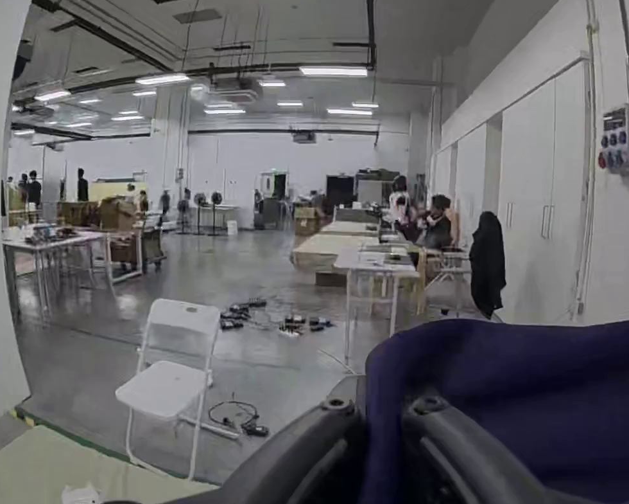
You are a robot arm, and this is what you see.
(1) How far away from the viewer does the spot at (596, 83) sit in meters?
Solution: About 1.70 m from the camera.
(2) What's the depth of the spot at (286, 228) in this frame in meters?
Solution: Around 5.94 m.
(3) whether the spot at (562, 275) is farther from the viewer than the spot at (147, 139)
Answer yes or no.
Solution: No
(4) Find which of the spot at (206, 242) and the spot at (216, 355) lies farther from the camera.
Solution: The spot at (206, 242) is the more distant one.
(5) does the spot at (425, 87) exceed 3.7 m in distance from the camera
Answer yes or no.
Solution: Yes
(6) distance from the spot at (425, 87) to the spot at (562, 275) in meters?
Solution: Best guess: 4.22 m.
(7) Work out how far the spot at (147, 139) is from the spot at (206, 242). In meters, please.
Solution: Somewhere around 2.14 m.
